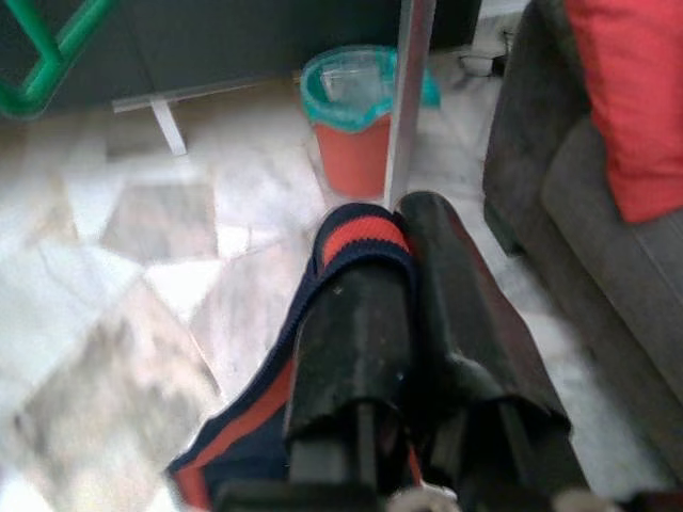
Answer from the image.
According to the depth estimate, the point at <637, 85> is 44 cm from the camera.
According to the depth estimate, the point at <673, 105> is 43 cm from the camera.
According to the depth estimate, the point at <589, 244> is 58 cm from the camera.
